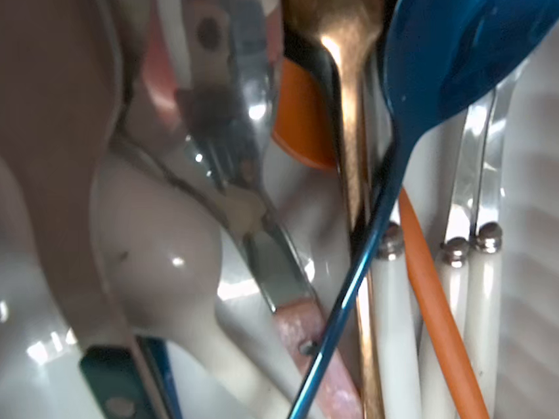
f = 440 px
Determine whether the point at (479, 247) is located at a distance greater than 0.2 m from the camera.
Answer:
Nope
What's the camera's distance to the point at (158, 279) in metres?
Answer:
Roughly 0.095 m from the viewpoint.
does the point at (171, 111) sit further than 0.04 m away from the lens
Answer:
Yep
When you look at this picture and think about how far things are from the camera, which would you say is nearer, the point at (519, 290) or the point at (330, 308)?
Answer:
The point at (330, 308), by the look of it.
